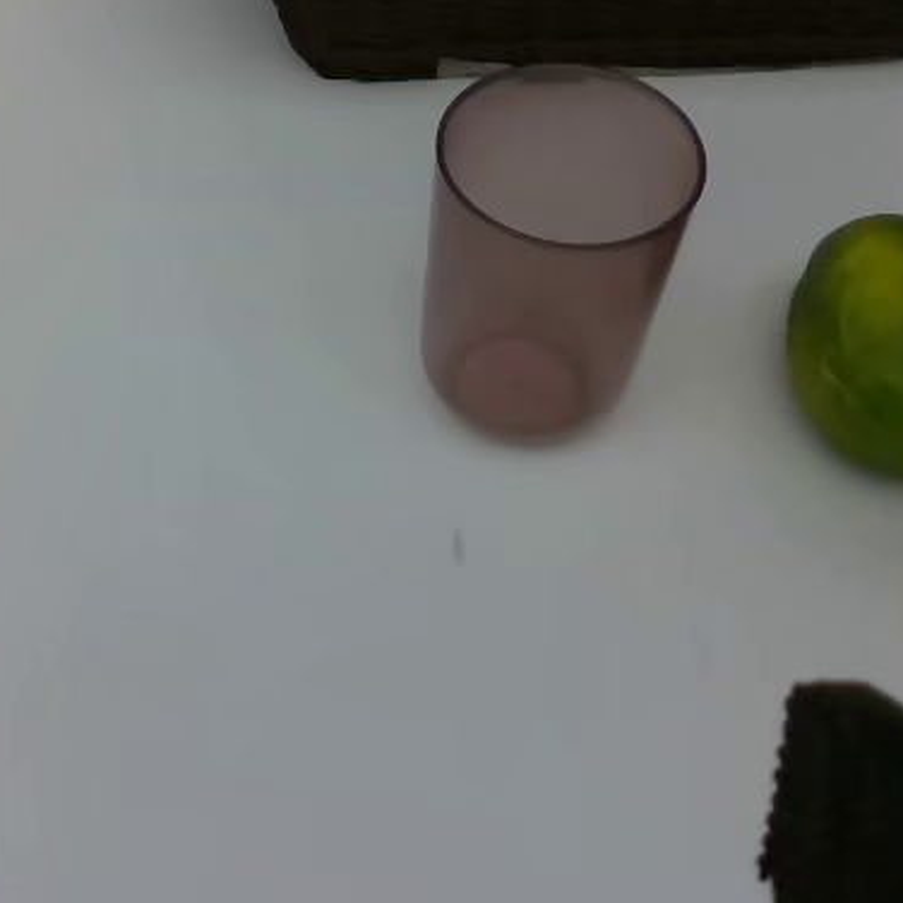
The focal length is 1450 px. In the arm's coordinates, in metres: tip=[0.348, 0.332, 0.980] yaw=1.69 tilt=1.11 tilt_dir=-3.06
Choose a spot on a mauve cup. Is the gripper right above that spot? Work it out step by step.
Mauve cup: at (570, 171)
Spot straight below the gripper: below the picture
Error right in the picture ≈ 0.087 m
Error up in the picture ≈ 0.240 m
Picture right, in the arm's axes = (cos(yaw), sin(yaw)) = (cos(1.69), sin(1.69)) = (-0.119, 0.993)
Picture up, in the arm's axes = (-sin(yaw), cos(yaw)) = (-0.993, -0.119)
Move = error right × picture right + error up × picture up = 0.087 × (-0.119, 0.993) + 0.240 × (-0.993, -0.119) = (-0.249, 0.058) m
Goal = tip + move = (0.348, 0.332) + (-0.249, 0.058) = (0.099, 0.390) m
Distance to move = √((-0.249)² + 0.058²) = 0.256 m
Lined up (within 0.02 m)? 0.256 ≥ 0.02, so no
